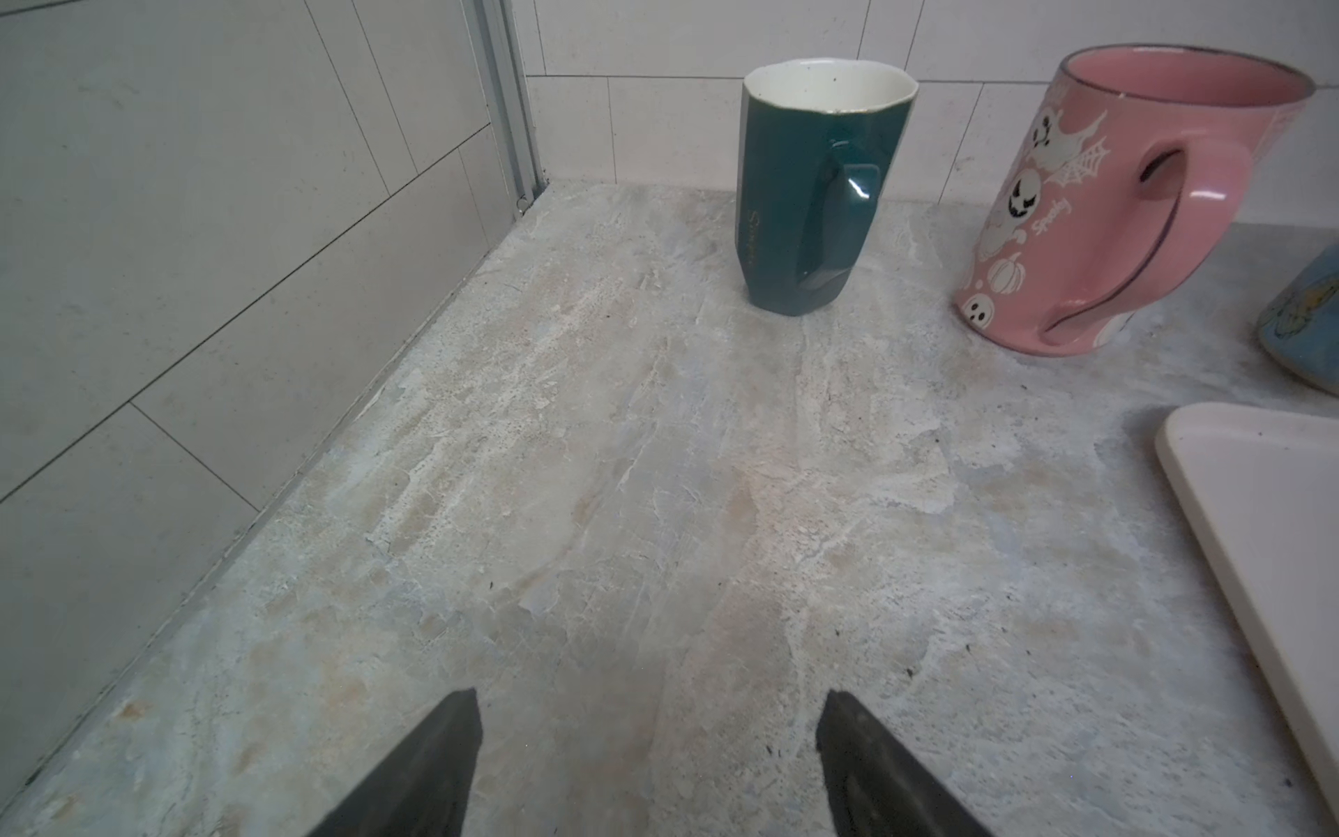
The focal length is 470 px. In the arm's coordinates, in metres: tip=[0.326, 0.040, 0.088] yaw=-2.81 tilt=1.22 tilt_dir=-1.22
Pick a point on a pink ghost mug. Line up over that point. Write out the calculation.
Pink ghost mug: pixel (1130, 210)
Where the gripper would land: (654, 794)
Gap right in the image ≈ 0.214 m
Gap up in the image ≈ 0.179 m
Image right, in the arm's axes = (cos(yaw), sin(yaw)) = (cos(-2.81), sin(-2.81)) = (-0.946, -0.326)
Image up, in the arm's axes = (-sin(yaw), cos(yaw)) = (0.326, -0.946)
Move = gap right × image right + gap up × image up = 0.214 × (-0.946, -0.326) + 0.179 × (0.326, -0.946) = (-0.144, -0.239) m
Target = tip + move = (0.326, 0.040) + (-0.144, -0.239) = (0.182, -0.199) m
Length of the move = √((-0.144)² + (-0.239)²) = 0.279 m
Lined up already (within 0.02 m)? 0.279 ≥ 0.02, so no
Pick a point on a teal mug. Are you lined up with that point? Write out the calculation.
Teal mug: pixel (818, 189)
Where the gripper would land: (654, 794)
Gap right in the image ≈ 0.088 m
Gap up in the image ≈ 0.216 m
Image right, in the arm's axes = (cos(yaw), sin(yaw)) = (cos(-2.81), sin(-2.81)) = (-0.946, -0.326)
Image up, in the arm's axes = (-sin(yaw), cos(yaw)) = (0.326, -0.946)
Move = gap right × image right + gap up × image up = 0.088 × (-0.946, -0.326) + 0.216 × (0.326, -0.946) = (-0.013, -0.233) m
Target = tip + move = (0.326, 0.040) + (-0.013, -0.233) = (0.313, -0.193) m
Length of the move = √((-0.013)² + (-0.233)²) = 0.233 m
Lined up (within 0.02 m)? 0.233 ≥ 0.02, so no
